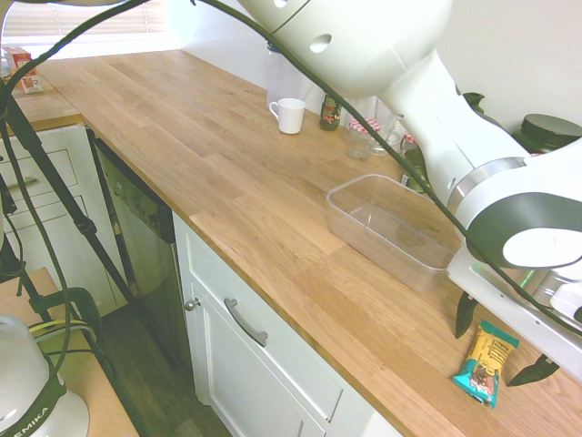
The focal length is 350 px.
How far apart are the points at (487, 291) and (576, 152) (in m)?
0.215
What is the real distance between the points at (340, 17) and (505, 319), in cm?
41.7
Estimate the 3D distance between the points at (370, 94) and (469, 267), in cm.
32.2
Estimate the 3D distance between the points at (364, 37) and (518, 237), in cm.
20.8
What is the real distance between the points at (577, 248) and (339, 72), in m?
0.249
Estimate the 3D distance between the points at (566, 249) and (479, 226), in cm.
7.1
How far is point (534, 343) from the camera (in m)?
0.413
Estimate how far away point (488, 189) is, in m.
0.301
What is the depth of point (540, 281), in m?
0.358
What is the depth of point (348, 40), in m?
0.194
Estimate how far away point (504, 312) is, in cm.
43.5
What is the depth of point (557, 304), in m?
0.355
